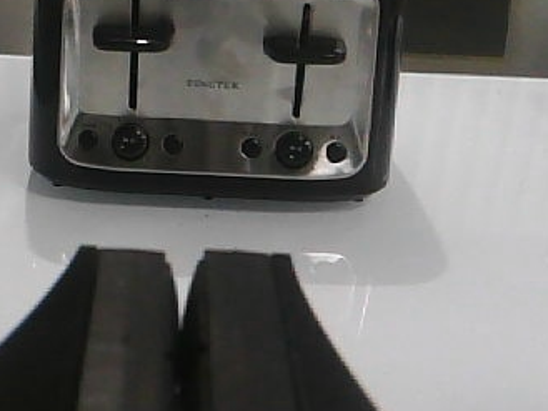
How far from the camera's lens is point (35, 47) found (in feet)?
1.753

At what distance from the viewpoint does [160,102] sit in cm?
55.8

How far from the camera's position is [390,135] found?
1.927ft

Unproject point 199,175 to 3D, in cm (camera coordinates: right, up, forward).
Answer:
(-5.2, 2.1, 57.1)

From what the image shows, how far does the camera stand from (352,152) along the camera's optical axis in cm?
58.1

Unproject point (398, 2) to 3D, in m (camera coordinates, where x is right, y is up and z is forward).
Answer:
(0.084, 0.136, 0.549)

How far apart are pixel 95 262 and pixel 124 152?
460 mm

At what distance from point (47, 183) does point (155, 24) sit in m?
0.155

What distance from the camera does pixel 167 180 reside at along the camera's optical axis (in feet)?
1.877

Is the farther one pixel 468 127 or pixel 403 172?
pixel 468 127

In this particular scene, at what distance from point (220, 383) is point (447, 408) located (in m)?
0.352

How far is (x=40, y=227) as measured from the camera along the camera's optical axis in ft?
1.768

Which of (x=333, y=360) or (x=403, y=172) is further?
(x=403, y=172)

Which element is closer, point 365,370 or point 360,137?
point 365,370

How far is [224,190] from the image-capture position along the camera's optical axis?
1.912ft

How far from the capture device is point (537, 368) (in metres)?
0.457

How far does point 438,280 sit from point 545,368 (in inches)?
3.55

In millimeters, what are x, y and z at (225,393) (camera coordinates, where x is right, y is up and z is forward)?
(-5, -19, 85)

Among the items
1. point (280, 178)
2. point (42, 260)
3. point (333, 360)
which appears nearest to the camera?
point (333, 360)

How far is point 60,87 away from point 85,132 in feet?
0.122

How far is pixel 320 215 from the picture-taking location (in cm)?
59.6

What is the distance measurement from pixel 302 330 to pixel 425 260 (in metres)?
0.463

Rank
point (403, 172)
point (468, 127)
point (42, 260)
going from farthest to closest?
point (468, 127) → point (403, 172) → point (42, 260)
